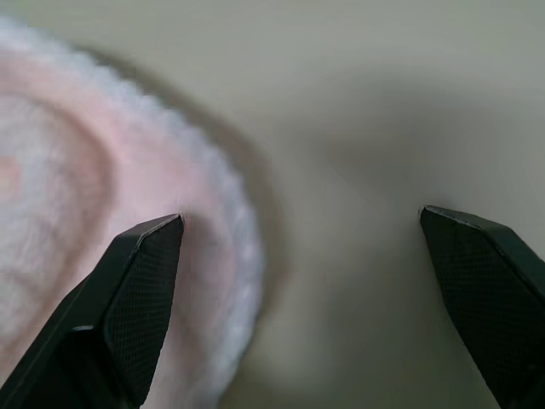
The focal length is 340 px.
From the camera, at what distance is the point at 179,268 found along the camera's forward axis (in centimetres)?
9.6

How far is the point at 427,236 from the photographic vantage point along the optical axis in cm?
10.0

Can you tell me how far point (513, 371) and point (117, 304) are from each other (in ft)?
0.25

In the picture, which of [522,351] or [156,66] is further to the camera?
[156,66]

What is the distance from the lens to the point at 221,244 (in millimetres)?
97

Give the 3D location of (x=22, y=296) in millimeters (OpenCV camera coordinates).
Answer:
(-62, 24, 84)

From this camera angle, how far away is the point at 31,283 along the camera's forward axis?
0.281ft

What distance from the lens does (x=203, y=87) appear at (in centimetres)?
11.8

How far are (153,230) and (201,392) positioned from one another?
0.04 m

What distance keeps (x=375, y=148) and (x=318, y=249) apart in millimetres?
39

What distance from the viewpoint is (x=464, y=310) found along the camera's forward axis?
0.254ft

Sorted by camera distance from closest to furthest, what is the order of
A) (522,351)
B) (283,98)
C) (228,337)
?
(522,351) < (228,337) < (283,98)

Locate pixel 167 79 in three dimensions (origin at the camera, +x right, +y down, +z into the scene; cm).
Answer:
(-3.5, -4.4, 11.8)

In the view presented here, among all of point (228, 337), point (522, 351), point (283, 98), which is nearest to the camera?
point (522, 351)

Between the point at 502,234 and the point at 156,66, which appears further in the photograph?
the point at 156,66

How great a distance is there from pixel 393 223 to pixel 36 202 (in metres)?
0.10

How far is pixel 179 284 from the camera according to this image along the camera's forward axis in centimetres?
9.4

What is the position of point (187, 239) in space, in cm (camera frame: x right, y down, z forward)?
(-2.4, 1.0, 9.8)

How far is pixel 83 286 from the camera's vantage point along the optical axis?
62mm

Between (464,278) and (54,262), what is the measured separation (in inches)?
4.09

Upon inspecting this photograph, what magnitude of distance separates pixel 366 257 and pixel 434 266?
0.02 meters

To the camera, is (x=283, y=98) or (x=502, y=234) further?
(x=283, y=98)

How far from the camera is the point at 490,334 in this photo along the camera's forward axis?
0.228ft
